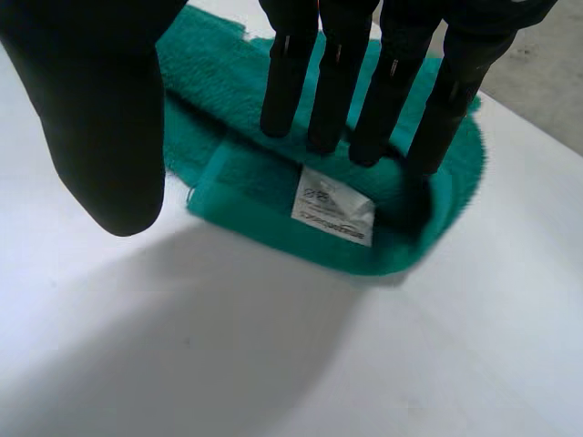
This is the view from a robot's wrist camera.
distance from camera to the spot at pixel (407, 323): 17.2 cm
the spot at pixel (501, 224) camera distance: 27.1 cm
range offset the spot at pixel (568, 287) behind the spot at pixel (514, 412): 8.8 cm
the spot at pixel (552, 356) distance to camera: 19.3 cm
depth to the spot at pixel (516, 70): 56.2 cm
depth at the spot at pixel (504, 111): 55.6 cm
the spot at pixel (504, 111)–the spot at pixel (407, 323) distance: 52.1 cm
